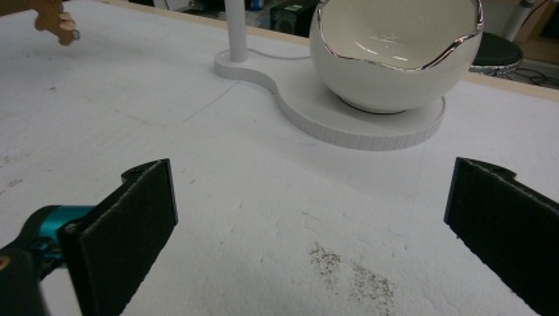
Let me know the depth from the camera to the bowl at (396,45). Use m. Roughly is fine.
~0.27 m
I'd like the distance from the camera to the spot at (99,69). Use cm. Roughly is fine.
~34 cm
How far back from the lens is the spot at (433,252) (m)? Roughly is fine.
~0.17 m
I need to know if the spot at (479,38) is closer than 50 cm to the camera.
yes
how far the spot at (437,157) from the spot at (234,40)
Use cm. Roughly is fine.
~23 cm
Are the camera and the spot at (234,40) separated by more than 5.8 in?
yes
